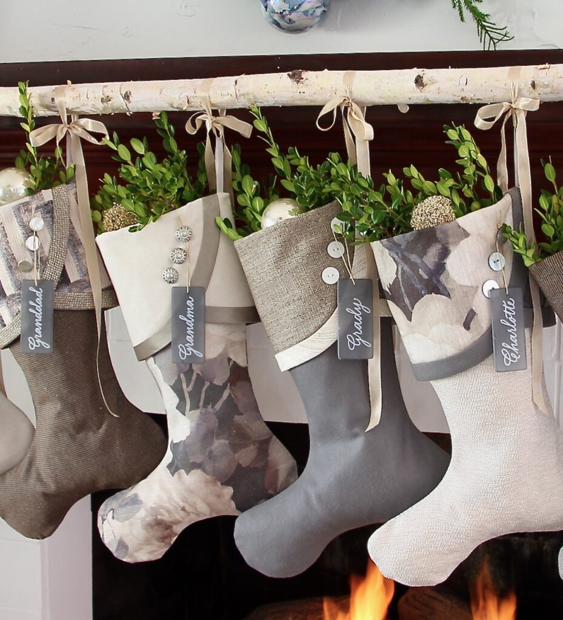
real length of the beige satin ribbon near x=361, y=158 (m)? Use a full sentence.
At full length, the beige satin ribbon near x=361, y=158 measures close to 0.438 m.
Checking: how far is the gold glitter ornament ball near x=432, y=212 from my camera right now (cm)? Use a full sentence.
Looking through the camera, the gold glitter ornament ball near x=432, y=212 is about 133.7 cm away.
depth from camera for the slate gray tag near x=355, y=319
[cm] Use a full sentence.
The range from the camera to the slate gray tag near x=355, y=319 is 140.8 cm.
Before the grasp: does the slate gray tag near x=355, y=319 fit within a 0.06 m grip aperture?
Yes
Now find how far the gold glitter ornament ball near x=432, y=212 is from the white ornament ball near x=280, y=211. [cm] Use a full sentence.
The white ornament ball near x=280, y=211 and the gold glitter ornament ball near x=432, y=212 are 19.8 cm apart.
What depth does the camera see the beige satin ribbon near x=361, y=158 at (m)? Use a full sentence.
The distance between the lens and the beige satin ribbon near x=361, y=158 is 1.382 m.
